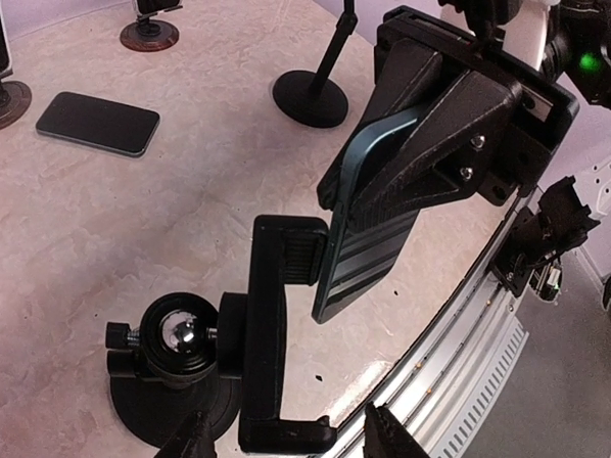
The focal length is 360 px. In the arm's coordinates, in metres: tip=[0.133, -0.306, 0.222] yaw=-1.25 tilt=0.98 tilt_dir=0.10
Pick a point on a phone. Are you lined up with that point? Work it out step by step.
Phone: pixel (92, 122)
Spot straight below the gripper: (289, 424)
Offset right in the image ≈ -0.169 m
Offset up in the image ≈ 0.303 m
Image right, in the arm's axes = (cos(yaw), sin(yaw)) = (cos(-1.25), sin(-1.25)) = (0.315, -0.949)
Image up, in the arm's axes = (-sin(yaw), cos(yaw)) = (0.949, 0.315)
Move = offset right * image right + offset up * image up = -0.169 * (0.315, -0.949) + 0.303 * (0.949, 0.315) = (0.234, 0.256) m
Goal = tip + move = (0.133, -0.306) + (0.234, 0.256) = (0.367, -0.050) m
Distance to move = sqrt(0.234^2 + 0.256^2) = 0.347 m
Lined up (within 0.02 m)? 0.347 >= 0.02, so no
